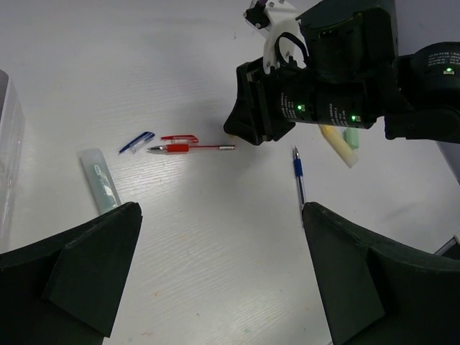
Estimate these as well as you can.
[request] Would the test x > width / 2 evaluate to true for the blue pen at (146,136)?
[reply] no
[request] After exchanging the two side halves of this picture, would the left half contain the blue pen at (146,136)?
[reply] no
